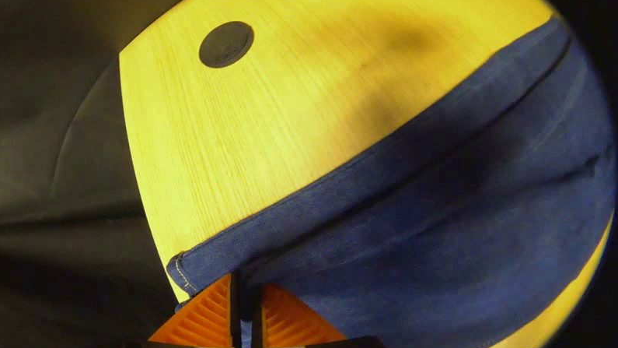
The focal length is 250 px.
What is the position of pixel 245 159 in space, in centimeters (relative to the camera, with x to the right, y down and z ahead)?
(-3.4, -0.9, 12.9)

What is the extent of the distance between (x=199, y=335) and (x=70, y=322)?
42.9 cm

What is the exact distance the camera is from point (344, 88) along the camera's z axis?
11.8 centimetres

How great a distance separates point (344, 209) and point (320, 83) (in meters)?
0.071

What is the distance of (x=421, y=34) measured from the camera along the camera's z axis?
10.9 centimetres

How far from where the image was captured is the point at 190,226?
0.135 m

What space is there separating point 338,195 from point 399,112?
0.054 meters

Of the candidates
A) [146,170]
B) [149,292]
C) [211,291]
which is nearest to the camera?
[211,291]

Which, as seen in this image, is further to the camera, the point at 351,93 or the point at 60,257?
the point at 60,257

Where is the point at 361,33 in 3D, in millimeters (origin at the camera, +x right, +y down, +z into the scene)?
(35, -87, 116)

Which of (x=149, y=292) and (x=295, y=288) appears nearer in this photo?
(x=295, y=288)

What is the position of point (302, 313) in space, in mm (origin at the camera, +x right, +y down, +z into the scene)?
(1, 68, 93)

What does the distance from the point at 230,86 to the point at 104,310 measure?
50.0cm

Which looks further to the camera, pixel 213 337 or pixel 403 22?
pixel 403 22

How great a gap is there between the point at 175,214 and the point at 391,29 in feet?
0.596

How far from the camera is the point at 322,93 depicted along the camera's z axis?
0.396ft

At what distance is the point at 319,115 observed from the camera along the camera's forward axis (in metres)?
0.121

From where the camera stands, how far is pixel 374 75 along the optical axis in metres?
0.115

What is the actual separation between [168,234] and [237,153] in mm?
78

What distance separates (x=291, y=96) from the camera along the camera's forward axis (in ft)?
0.409

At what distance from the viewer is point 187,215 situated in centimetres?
13.6

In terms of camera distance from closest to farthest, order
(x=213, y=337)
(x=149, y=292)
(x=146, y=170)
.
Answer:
(x=213, y=337) < (x=146, y=170) < (x=149, y=292)

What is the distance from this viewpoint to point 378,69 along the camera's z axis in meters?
0.114
